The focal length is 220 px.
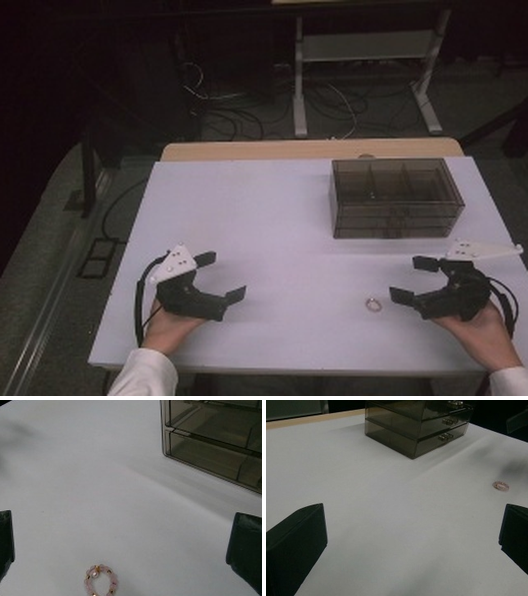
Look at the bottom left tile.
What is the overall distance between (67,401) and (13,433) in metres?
0.13

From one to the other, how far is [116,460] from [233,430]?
0.13 metres

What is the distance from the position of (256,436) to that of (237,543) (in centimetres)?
12.2

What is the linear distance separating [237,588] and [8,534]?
14.8 cm

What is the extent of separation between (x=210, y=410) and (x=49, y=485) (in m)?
0.19

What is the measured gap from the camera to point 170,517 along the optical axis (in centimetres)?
20.4

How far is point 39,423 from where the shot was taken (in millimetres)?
392

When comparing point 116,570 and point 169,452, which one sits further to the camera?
point 169,452

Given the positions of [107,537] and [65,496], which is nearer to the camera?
[107,537]

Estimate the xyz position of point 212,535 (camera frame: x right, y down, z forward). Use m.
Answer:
(0.063, 0.030, 0.186)

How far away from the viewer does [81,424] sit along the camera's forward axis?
0.35 metres

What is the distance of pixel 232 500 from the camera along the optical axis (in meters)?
0.21

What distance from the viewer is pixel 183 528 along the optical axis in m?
0.20

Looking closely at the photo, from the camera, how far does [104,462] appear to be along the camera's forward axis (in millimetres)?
275

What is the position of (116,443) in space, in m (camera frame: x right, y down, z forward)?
(-0.019, -0.073, 0.299)

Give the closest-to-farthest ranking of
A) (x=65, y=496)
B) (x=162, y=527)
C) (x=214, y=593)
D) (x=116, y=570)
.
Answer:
(x=214, y=593)
(x=116, y=570)
(x=162, y=527)
(x=65, y=496)

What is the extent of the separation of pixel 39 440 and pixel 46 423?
0.06 m

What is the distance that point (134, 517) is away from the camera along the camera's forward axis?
0.21 m

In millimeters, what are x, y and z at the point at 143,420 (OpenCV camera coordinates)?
(17, -110, 324)

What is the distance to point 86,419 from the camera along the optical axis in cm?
36.2

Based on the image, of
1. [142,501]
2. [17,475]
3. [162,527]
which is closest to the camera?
[162,527]

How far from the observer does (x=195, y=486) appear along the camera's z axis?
0.23 metres

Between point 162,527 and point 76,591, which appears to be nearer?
point 76,591
